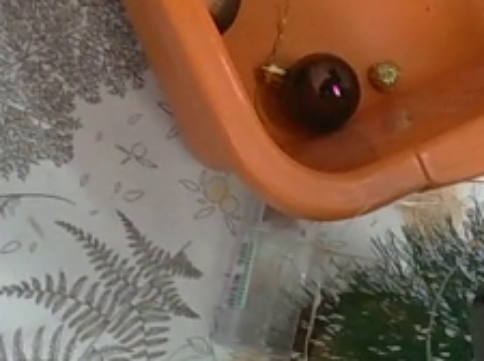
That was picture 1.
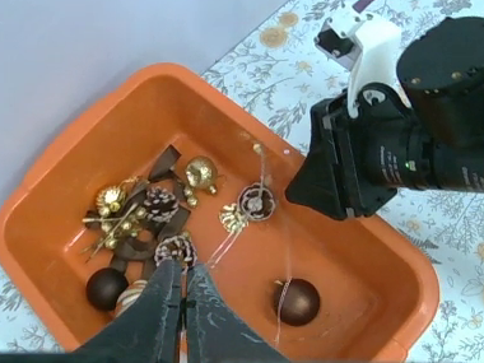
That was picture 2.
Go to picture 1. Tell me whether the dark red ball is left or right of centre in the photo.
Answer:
right
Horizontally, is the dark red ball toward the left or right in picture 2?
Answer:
left
